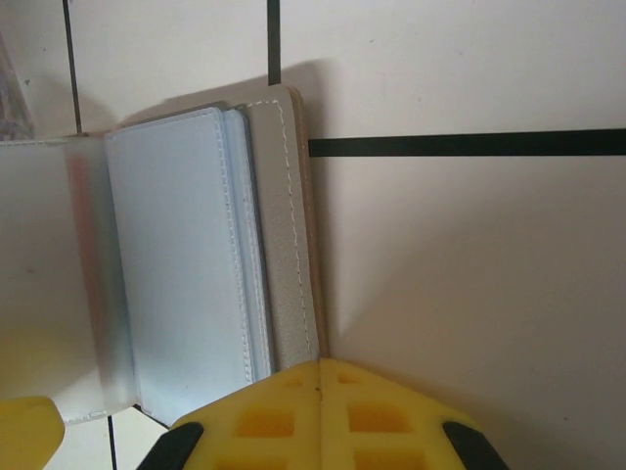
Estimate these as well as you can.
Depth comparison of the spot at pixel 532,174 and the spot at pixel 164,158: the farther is the spot at pixel 164,158.
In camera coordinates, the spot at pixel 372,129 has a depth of 7.9 centimetres.
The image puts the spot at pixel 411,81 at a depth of 7.3 centimetres.
